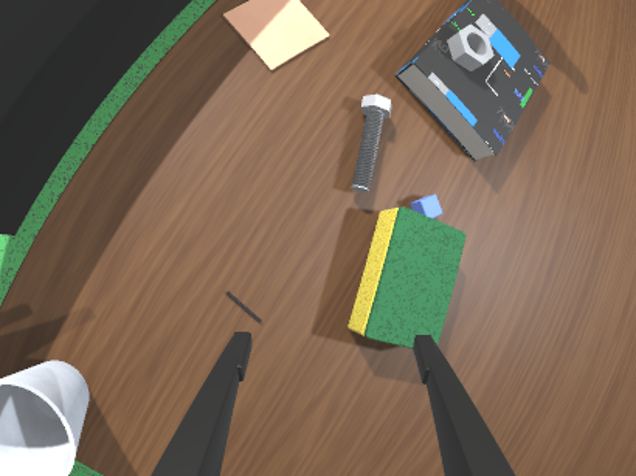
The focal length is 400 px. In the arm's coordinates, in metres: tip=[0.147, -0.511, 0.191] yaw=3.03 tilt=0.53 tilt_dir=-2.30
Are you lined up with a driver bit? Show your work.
Driver bit: at (244, 307)
Going straight down, the gripper lands at: (263, 299)
Gap right in the image ≈ -0.016 m
Gap up in the image ≈ -0.006 m
Image right, in the arm's axes = (cos(yaw), sin(yaw)) = (cos(3.03), sin(3.03)) = (-0.994, 0.111)
Image up, in the arm's axes = (-sin(yaw), cos(yaw)) = (-0.111, -0.994)
Move = gap right × image right + gap up × image up = -0.016 × (-0.994, 0.111) + (-0.006) × (-0.111, -0.994) = (0.017, 0.004) m
Target = tip + move = (0.147, -0.511) + (0.017, 0.004) = (0.164, -0.507) m
Distance to move = √(0.017² + 0.004²) = 0.017 m
Lined up (within 0.02 m)? 0.017 < 0.02, so yes
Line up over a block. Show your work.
Block: at (427, 206)
Going straight down, the gripper lands at: (263, 299)
Gap right in the image ≈ 0.142 m
Gap up in the image ≈ 0.081 m
Image right, in the arm's axes = (cos(yaw), sin(yaw)) = (cos(3.03), sin(3.03)) = (-0.994, 0.111)
Image up, in the arm's axes = (-sin(yaw), cos(yaw)) = (-0.111, -0.994)
Move = gap right × image right + gap up × image up = 0.142 × (-0.994, 0.111) + 0.081 × (-0.111, -0.994) = (-0.150, -0.065) m
Target = tip + move = (0.147, -0.511) + (-0.150, -0.065) = (-0.003, -0.576) m
Distance to move = √((-0.150)² + (-0.065)²) = 0.163 m
Already lined up (within 0.02 m)? 0.163 ≥ 0.02, so no
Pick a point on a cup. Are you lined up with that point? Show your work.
Cup: at (30, 424)
Going straight down, the gripper lands at: (263, 299)
Gap right in the image ≈ -0.194 m
Gap up in the image ≈ -0.095 m
Image right, in the arm's axes = (cos(yaw), sin(yaw)) = (cos(3.03), sin(3.03)) = (-0.994, 0.111)
Image up, in the arm's axes = (-sin(yaw), cos(yaw)) = (-0.111, -0.994)
Move = gap right × image right + gap up × image up = -0.194 × (-0.994, 0.111) + (-0.095) × (-0.111, -0.994) = (0.203, 0.073) m
Target = tip + move = (0.147, -0.511) + (0.203, 0.073) = (0.350, -0.438) m
Distance to move = √(0.203² + 0.073²) = 0.216 m
Lined up (within 0.02 m)? 0.216 ≥ 0.02, so no
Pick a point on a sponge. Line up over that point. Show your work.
Sponge: at (407, 278)
Going straight down, the gripper lands at: (263, 299)
Gap right in the image ≈ 0.109 m
Gap up in the image ≈ 0.019 m
Image right, in the arm's axes = (cos(yaw), sin(yaw)) = (cos(3.03), sin(3.03)) = (-0.994, 0.111)
Image up, in the arm's axes = (-sin(yaw), cos(yaw)) = (-0.111, -0.994)
Move = gap right × image right + gap up × image up = 0.109 × (-0.994, 0.111) + 0.019 × (-0.111, -0.994) = (-0.110, -0.007) m
Target = tip + move = (0.147, -0.511) + (-0.110, -0.007) = (0.037, -0.518) m
Distance to move = √((-0.110)² + (-0.007)²) = 0.110 m
Already lined up (within 0.02 m)? 0.110 ≥ 0.02, so no
